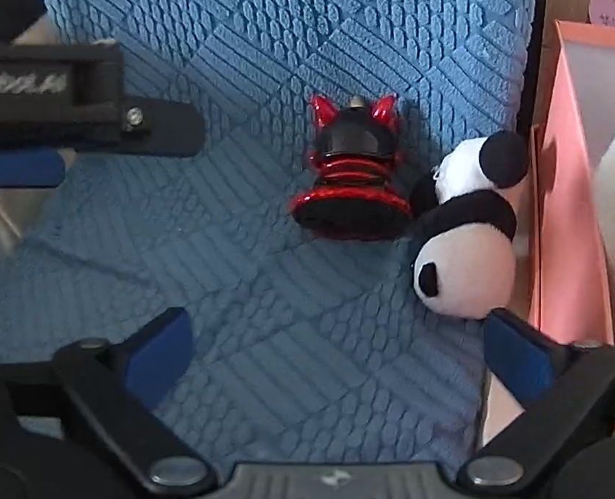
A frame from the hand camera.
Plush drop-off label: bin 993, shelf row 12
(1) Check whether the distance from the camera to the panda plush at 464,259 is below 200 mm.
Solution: No.
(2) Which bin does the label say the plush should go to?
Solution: The plush should go to bin 993.
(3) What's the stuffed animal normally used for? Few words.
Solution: playing or cuddling
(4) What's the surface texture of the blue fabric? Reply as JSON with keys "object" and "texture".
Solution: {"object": "blue fabric", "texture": "raised patchwork of ribbed stripes and small bumps"}
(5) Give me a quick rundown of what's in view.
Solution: A panda plush lies on a blue textured fabric next to a glossy red and black object with two pointed horn-like parts. A pink open box or tray runs along the right side. Black gripper parts with blue pads show at the bottom corners, and another black device pokes in at the upper left.
